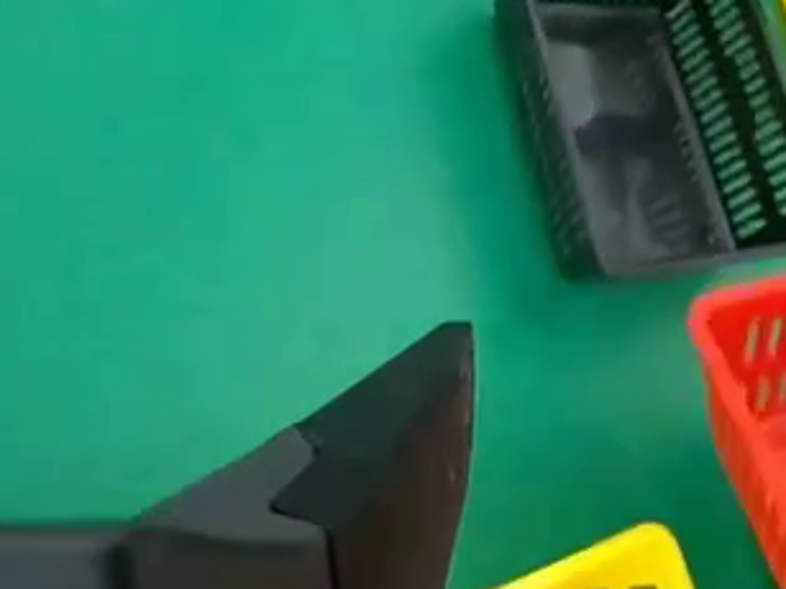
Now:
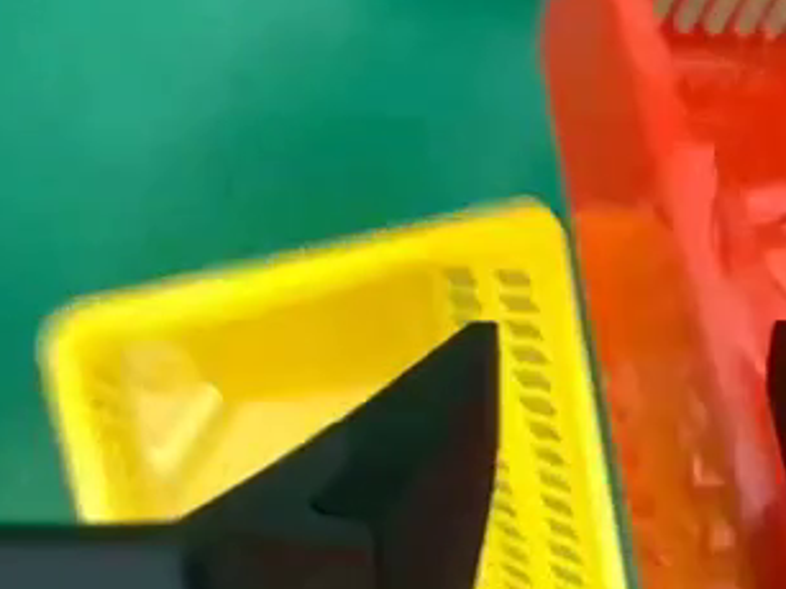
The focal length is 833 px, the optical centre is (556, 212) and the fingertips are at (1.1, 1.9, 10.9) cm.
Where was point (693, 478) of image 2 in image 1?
out of view
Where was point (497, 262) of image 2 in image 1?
[631, 579]
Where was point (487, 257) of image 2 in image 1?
[624, 575]
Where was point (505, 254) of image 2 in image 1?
[636, 571]
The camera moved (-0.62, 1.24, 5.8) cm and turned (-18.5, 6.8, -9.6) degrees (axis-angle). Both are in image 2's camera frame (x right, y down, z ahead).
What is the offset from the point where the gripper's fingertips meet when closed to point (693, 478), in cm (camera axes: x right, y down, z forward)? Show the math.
Same point in image 1: out of view, so can't triangulate
Estimated depth: about 10.8 cm
Right of the camera = (x - centre x) * depth / focal length = (693 - 556) * 10.8 / 833 = 1.8 cm
Down from the camera = (y - centre y) * depth / focal length = (478 - 212) * 10.8 / 833 = 3.4 cm
From the fingertips = (right, down, depth) - fingertips = (1.8, 3.4, 10.8) - (1.1, 1.9, 10.9) = (0.7, 1.5, -0.1) cm
Between the fingers? maybe
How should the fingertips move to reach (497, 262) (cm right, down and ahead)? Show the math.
Same point in image 1: (631, 579)
Lens distortion: small, but the point shifts too little to triangulate reliably
Estimated depth: about 21.1 cm
Right of the camera = (x - centre x) * depth / focal length = (497 - 556) * 21.1 / 833 = -1.5 cm
Down from the camera = (y - centre y) * depth / focal length = (262 - 212) * 21.1 / 833 = 1.3 cm
From the fingertips = (right, down, depth) - fingertips = (-1.5, 1.3, 21.1) - (1.1, 1.9, 10.9) = (-2.6, -0.6, 10.2) cm
Between the fingers? no
